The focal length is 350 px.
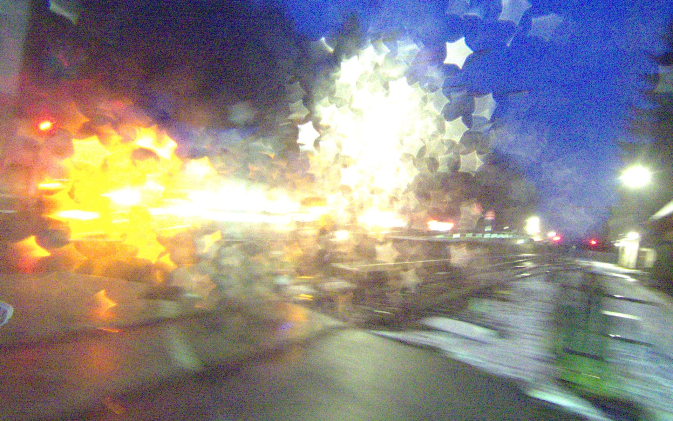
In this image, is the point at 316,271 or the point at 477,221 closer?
the point at 316,271

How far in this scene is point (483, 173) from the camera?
2905 cm

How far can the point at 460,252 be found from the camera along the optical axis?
23.8 m

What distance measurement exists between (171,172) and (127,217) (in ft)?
81.4

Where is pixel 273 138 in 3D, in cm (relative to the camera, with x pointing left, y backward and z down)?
(154, -832, -189)

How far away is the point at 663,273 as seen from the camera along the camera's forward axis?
75.4 ft

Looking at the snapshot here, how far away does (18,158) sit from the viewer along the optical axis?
68.5 feet

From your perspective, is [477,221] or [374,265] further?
[477,221]

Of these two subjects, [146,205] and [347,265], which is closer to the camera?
[146,205]

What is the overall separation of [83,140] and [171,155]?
240 inches

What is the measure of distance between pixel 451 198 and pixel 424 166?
24.6 m

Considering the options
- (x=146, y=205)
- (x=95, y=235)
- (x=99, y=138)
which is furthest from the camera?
(x=99, y=138)

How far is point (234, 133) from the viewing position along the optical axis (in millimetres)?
31446

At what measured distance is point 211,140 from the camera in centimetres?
3132

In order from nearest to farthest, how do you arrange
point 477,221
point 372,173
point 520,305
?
point 520,305, point 477,221, point 372,173

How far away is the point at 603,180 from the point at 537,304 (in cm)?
672

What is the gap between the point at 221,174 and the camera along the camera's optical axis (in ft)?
91.5

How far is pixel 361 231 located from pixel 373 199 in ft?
115

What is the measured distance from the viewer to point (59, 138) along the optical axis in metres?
22.4

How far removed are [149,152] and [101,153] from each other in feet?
11.0

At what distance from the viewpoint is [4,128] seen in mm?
15166

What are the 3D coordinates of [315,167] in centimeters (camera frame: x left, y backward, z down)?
(268, -4105, -593)

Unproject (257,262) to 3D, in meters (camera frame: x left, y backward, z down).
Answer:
(1.74, -7.50, 0.88)
